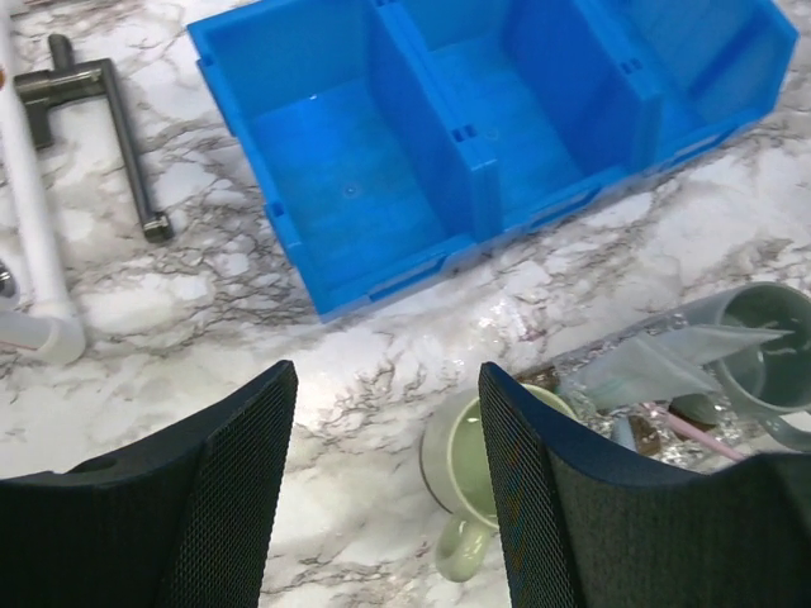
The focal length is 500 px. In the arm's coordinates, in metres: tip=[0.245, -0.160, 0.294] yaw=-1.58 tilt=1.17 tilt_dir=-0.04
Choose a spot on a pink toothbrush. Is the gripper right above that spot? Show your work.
Pink toothbrush: pixel (700, 437)
Spot straight below the gripper: (379, 431)
Gap right in the picture ≈ 0.207 m
Gap up in the picture ≈ -0.012 m
Picture right, in the arm's axes = (cos(yaw), sin(yaw)) = (cos(-1.58), sin(-1.58)) = (-0.009, -1.000)
Picture up, in the arm's axes = (-sin(yaw), cos(yaw)) = (1.000, -0.009)
Move = gap right × picture right + gap up × picture up = 0.207 × (-0.009, -1.000) + (-0.012) × (1.000, -0.009) = (-0.014, -0.207) m
New position = tip + move = (0.245, -0.160) + (-0.014, -0.207) = (0.231, -0.367) m
Distance to move = √((-0.014)² + (-0.207)²) = 0.207 m
Lined up (within 0.02 m)? 0.207 ≥ 0.02, so no
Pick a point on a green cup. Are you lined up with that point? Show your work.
Green cup: pixel (469, 464)
Spot straight below the gripper: (379, 431)
Gap right in the picture ≈ 0.068 m
Gap up in the picture ≈ -0.027 m
Picture right, in the arm's axes = (cos(yaw), sin(yaw)) = (cos(-1.58), sin(-1.58)) = (-0.009, -1.000)
Picture up, in the arm's axes = (-sin(yaw), cos(yaw)) = (1.000, -0.009)
Move = gap right × picture right + gap up × picture up = 0.068 × (-0.009, -1.000) + (-0.027) × (1.000, -0.009) = (-0.028, -0.068) m
New position = tip + move = (0.245, -0.160) + (-0.028, -0.068) = (0.217, -0.228) m
Distance to move = √((-0.028)² + (-0.068)²) = 0.074 m
Lined up (within 0.02 m)? 0.074 ≥ 0.02, so no
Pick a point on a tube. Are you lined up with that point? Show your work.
Tube: pixel (659, 361)
Spot straight below the gripper: (379, 431)
Gap right in the picture ≈ 0.145 m
Gap up in the picture ≈ 0.024 m
Picture right, in the arm's axes = (cos(yaw), sin(yaw)) = (cos(-1.58), sin(-1.58)) = (-0.009, -1.000)
Picture up, in the arm's axes = (-sin(yaw), cos(yaw)) = (1.000, -0.009)
Move = gap right × picture right + gap up × picture up = 0.145 × (-0.009, -1.000) + 0.024 × (1.000, -0.009) = (0.023, -0.145) m
New position = tip + move = (0.245, -0.160) + (0.023, -0.145) = (0.268, -0.305) m
Distance to move = √(0.023² + (-0.145)²) = 0.147 m
Lined up (within 0.02 m)? 0.147 ≥ 0.02, so no
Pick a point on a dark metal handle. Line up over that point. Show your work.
Dark metal handle: pixel (129, 153)
Spot straight below the gripper: (379, 431)
Gap right in the picture ≈ -0.228 m
Gap up in the picture ≈ 0.238 m
Picture right, in the arm's axes = (cos(yaw), sin(yaw)) = (cos(-1.58), sin(-1.58)) = (-0.009, -1.000)
Picture up, in the arm's axes = (-sin(yaw), cos(yaw)) = (1.000, -0.009)
Move = gap right × picture right + gap up × picture up = -0.228 × (-0.009, -1.000) + 0.238 × (1.000, -0.009) = (0.240, 0.226) m
New position = tip + move = (0.245, -0.160) + (0.240, 0.226) = (0.485, 0.066) m
Distance to move = √(0.240² + 0.226²) = 0.330 m
Lined up already (within 0.02 m)? 0.330 ≥ 0.02, so no
